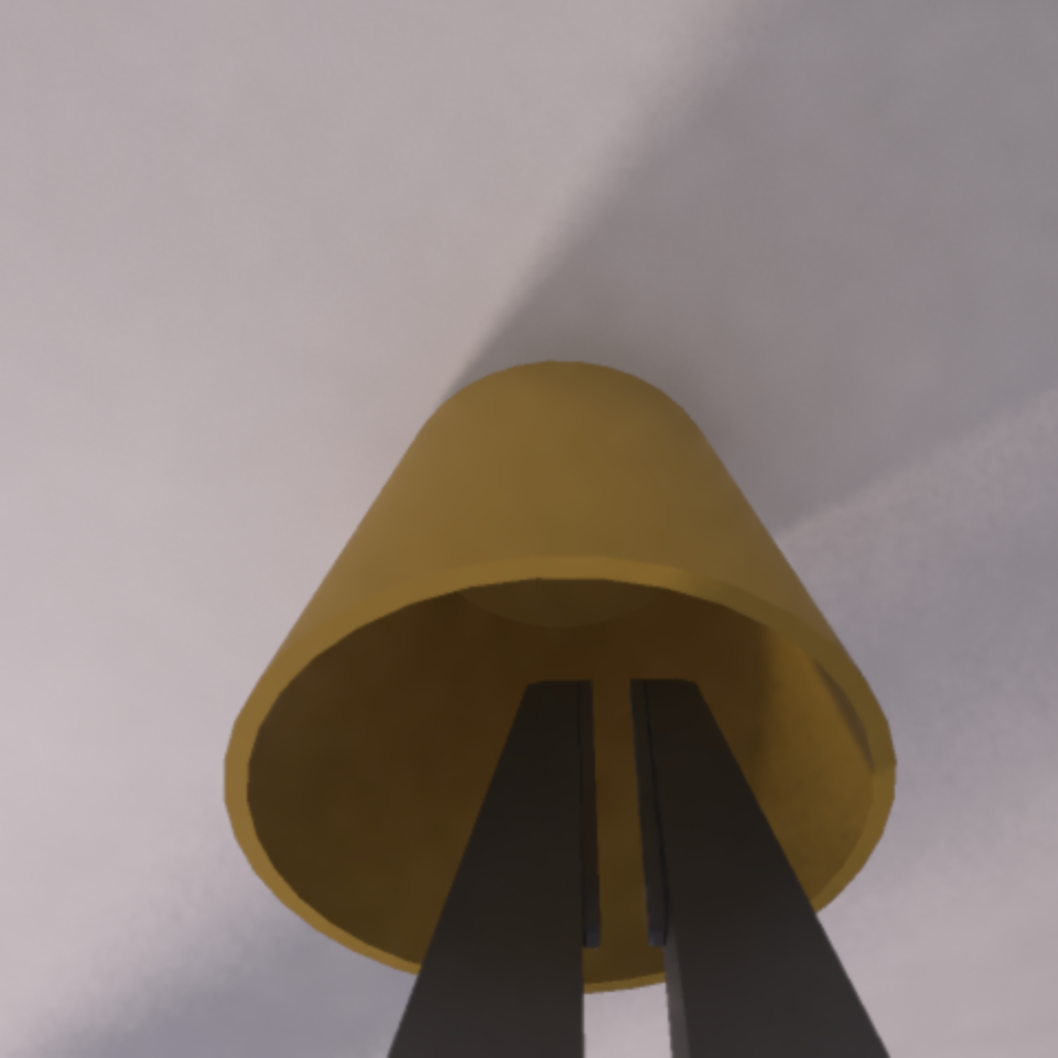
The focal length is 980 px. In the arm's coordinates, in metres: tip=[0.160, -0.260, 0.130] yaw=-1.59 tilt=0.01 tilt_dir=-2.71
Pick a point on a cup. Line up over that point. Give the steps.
Cup: pixel (457, 666)
Where the gripper would land: (599, 512)
Error right in the image ≈ -0.029 m
Error up in the image ≈ -0.025 m
Image right, in the arm's axes = (cos(yaw), sin(yaw)) = (cos(-1.59), sin(-1.59)) = (-0.019, -1.000)
Image up, in the arm's axes = (-sin(yaw), cos(yaw)) = (1.000, -0.019)
Move = error right · image right + error up · image up = -0.029 · (-0.019, -1.000) + (-0.025) · (1.000, -0.019) = (-0.024, 0.029) m
New position = tip + move = (0.160, -0.260) + (-0.024, 0.029) = (0.136, -0.231) m
Length of the move = √((-0.024)² + 0.029²) = 0.038 m
Lined up before moving (within 0.02 m)? 0.038 ≥ 0.02, so no
